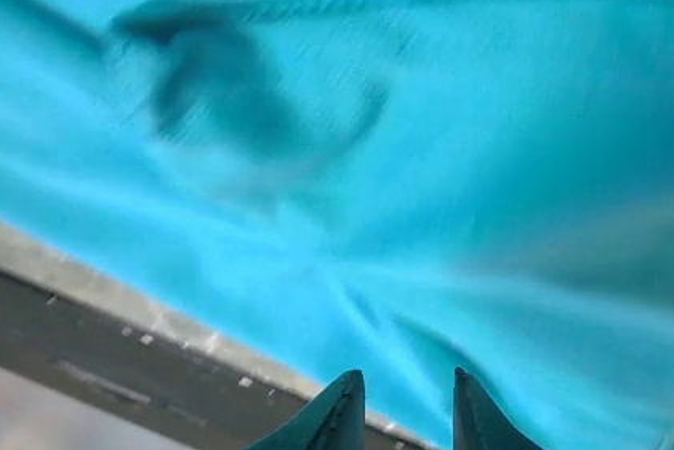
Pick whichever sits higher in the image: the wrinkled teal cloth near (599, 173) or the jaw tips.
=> the wrinkled teal cloth near (599, 173)
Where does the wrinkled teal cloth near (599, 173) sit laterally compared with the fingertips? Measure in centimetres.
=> right by 4.4cm
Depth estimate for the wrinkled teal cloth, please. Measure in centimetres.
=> 14.6cm
